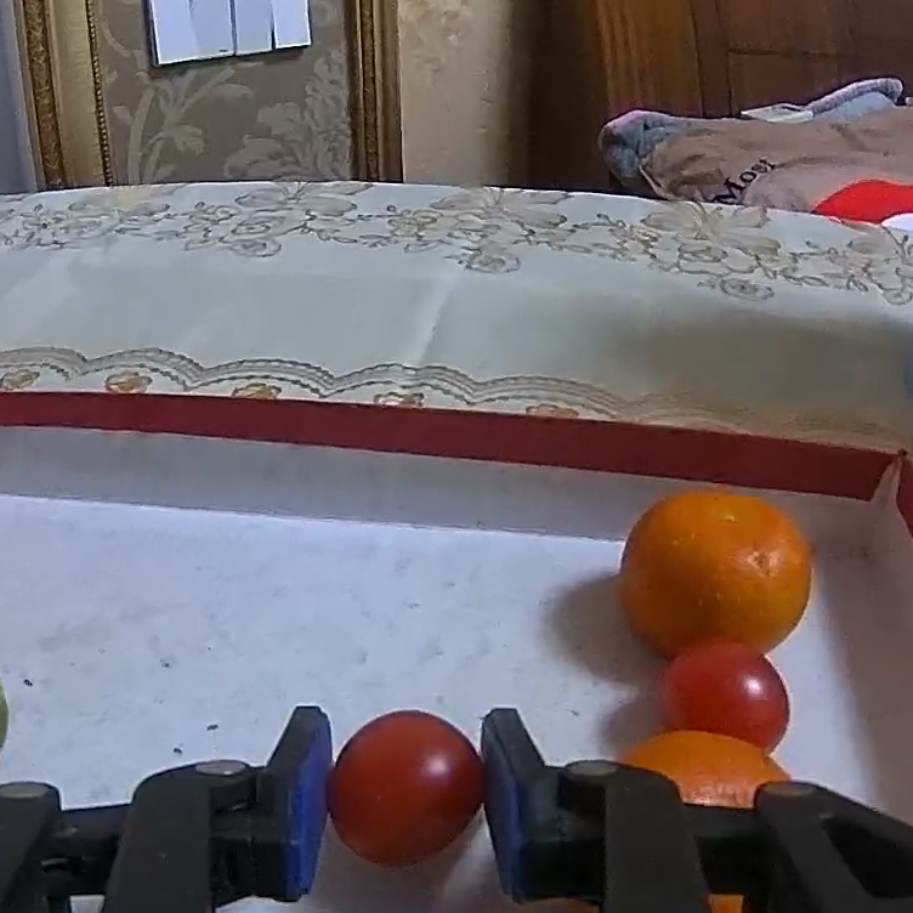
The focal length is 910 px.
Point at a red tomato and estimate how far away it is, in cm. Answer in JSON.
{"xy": [407, 781], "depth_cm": 12.4}
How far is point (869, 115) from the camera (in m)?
1.13
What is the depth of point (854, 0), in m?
1.22
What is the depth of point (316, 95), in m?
0.92
